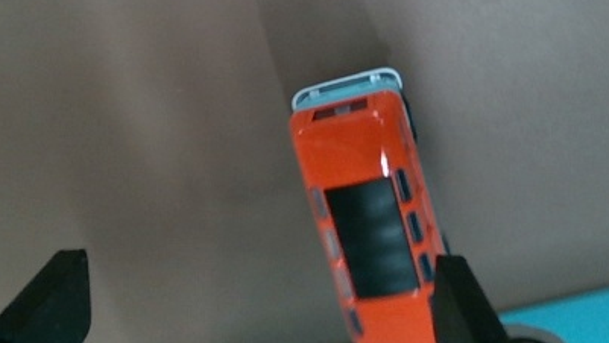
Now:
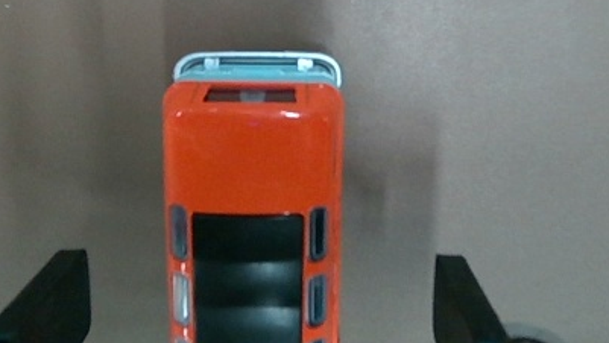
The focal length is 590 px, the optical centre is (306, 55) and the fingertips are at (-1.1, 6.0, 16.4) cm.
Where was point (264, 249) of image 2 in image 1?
[373, 202]
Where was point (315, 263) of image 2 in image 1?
[406, 204]
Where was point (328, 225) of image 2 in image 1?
[409, 178]
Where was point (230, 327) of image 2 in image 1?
[365, 254]
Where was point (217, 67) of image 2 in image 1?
[318, 95]
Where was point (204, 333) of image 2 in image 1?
[351, 261]
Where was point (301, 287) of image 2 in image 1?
[402, 221]
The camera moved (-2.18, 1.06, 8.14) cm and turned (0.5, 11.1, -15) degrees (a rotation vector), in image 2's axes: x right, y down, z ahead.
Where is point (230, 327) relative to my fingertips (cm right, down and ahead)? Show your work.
In image 1: (365, 254)
Lens distortion: small
With the camera's turn undone = (365, 254) rotated by (-0.5, -11.1, 15) degrees = (197, 255)
Shift in y = 255 - 327 = -72 px
Pixels from centre = 255 - 55 = 200 px
Depth = (focal length * move down - pixels from centre * move ahead) / shift = (590 * 1.06 - 200 * 8.14) / (-72) = (625.4 - 1628) / (-72) = -1002.6 / (-72) = 13.9 cm
Right of the camera = (x - centre x) * depth / focal length = (230 - 306) * 13.9 / 590 = -1.8 cm
Down from the camera = (y - centre y) * depth / focal length = (327 - 55) * 13.9 / 590 = 6.4 cm
From the fingertips = (right, down, depth) - fingertips = (-1.8, 6.4, 13.9) - (-1.1, 6.0, 16.4) = (-0.7, 0.4, -2.5) cm
Would closing now pinch that exact spot? maybe
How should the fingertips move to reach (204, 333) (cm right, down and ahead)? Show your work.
In image 1: (351, 261)
Lens distortion: small
With the camera's turn undone = (351, 261) rotated by (-0.5, -11.1, 15) degrees = (181, 259)
Shift in y = 259 - 333 = -74 px
Pixels from centre = 259 - 55 = 204 px
Depth = (focal length * move down - pixels from centre * move ahead) / shift = (590 * 1.06 - 204 * 8.14) / (-74) = (625.4 - 1660.56) / (-74) = -1035.16 / (-74) = 14.0 cm
Right of the camera = (x - centre x) * depth / focal length = (204 - 306) * 14.0 / 590 = -2.4 cm
Down from the camera = (y - centre y) * depth / focal length = (333 - 55) * 14.0 / 590 = 6.6 cm
From the fingertips = (right, down, depth) - fingertips = (-2.4, 6.6, 14.0) - (-1.1, 6.0, 16.4) = (-1.3, 0.6, -2.4) cm
Would closing now pinch that exact spot? yes
